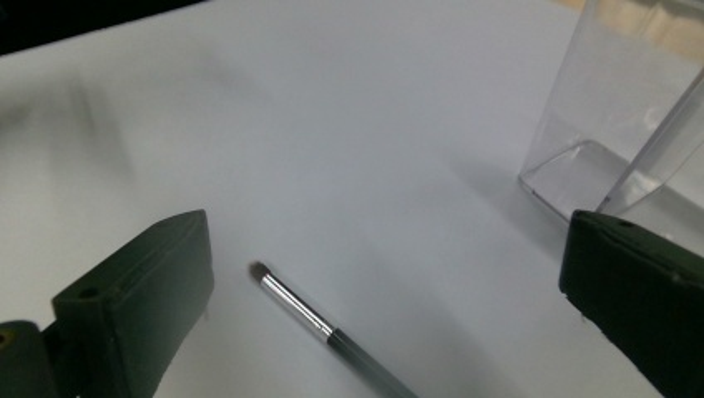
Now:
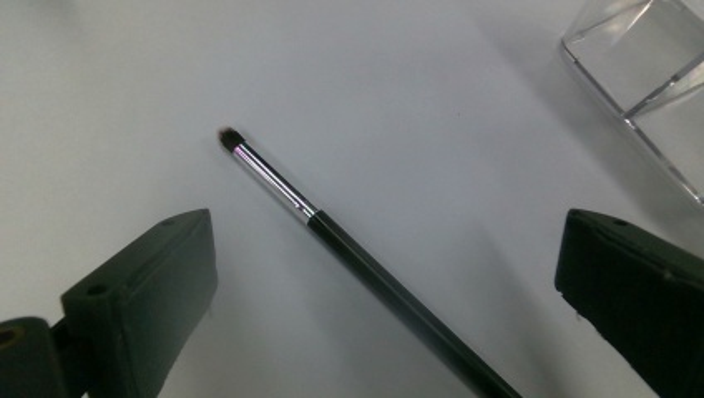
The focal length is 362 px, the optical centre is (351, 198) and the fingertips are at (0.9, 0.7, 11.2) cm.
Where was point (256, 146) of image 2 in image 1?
[281, 276]
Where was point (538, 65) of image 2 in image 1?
[504, 196]
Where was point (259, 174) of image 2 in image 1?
[284, 300]
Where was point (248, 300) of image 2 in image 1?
out of view
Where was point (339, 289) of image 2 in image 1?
out of view
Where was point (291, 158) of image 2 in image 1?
[310, 284]
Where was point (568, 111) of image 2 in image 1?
[535, 231]
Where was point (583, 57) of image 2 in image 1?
[538, 188]
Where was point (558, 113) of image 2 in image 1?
[528, 233]
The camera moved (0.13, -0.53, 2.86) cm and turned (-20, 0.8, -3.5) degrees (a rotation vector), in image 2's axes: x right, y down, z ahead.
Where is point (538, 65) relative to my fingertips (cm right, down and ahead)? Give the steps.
Same point in image 1: (504, 196)
Lens distortion: small
Corrected for the turn = (504, 196) rotated by (20, -0.8, 3.5) degrees = (511, 75)
Shift in x = 511 − 538 = -27 px
Pixels from centre = 511 − 351 = 160 px
Depth = (focal length × move right − pixels from centre × move ahead) / shift = (362 × 0.13 − 160 × 2.86) / (-27) = (47.06 − 457.6) / (-27) = -410.54 / (-27) = 15.2 cm
Right of the camera = (x − centre x) × depth / focal length = (538 − 351) × 15.2 / 362 = 7.9 cm
Down from the camera = (y − centre y) × depth / focal length = (65 − 198) × 15.2 / 362 = -5.6 cm
Offset = (right, down, depth) − fingertips = (7.9, -5.6, 15.2) − (0.9, 0.7, 11.2) = (7.0, -6.3, 4.0) cm
Between the fingers? no
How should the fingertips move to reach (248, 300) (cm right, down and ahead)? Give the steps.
Same point in image 1: out of view, so can't triangulate
Estimated depth ≈ 12.4 cm
Right of the camera = (x − centre x) × depth / focal length = (248 − 351) × 12.4 / 362 = -3.5 cm
Down from the camera = (y − centre y) × depth / focal length = (300 − 198) × 12.4 / 362 = 3.5 cm
Offset = (right, down, depth) − fingertips = (-3.5, 3.5, 12.4) − (0.9, 0.7, 11.2) = (-4.4, 2.8, 1.2) cm
Between the fingers? no
